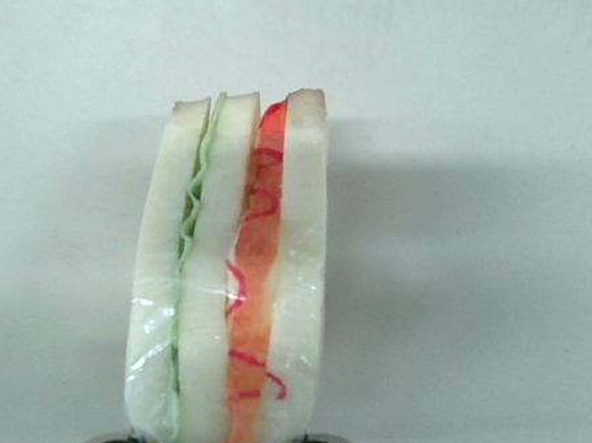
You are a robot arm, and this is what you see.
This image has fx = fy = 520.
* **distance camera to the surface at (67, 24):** 19 centimeters
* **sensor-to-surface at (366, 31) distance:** 20 centimeters
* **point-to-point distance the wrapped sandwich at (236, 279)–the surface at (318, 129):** 5 centimeters
